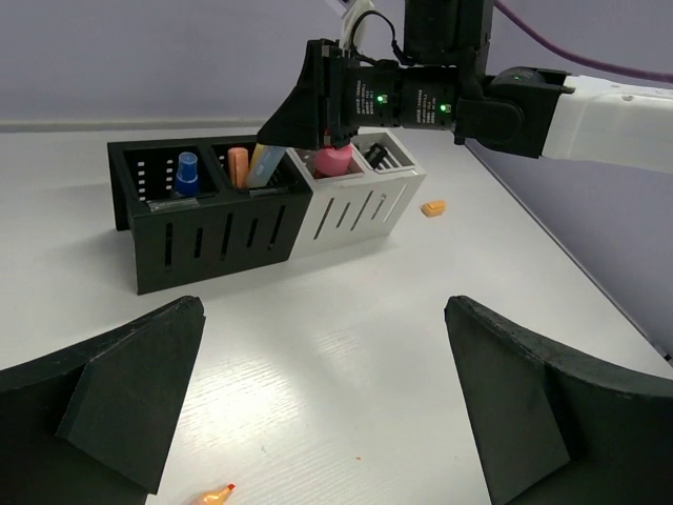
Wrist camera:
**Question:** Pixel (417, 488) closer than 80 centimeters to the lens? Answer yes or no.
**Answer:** Yes.

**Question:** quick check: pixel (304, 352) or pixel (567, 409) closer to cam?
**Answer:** Pixel (567, 409).

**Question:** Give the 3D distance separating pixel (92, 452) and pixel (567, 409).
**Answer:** Approximately 9.4 centimeters.

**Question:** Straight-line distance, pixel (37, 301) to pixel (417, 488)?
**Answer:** Approximately 43.1 centimeters.

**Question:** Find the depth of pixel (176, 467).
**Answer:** Approximately 36.2 centimeters.

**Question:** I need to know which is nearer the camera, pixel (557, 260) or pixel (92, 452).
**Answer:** Pixel (92, 452).

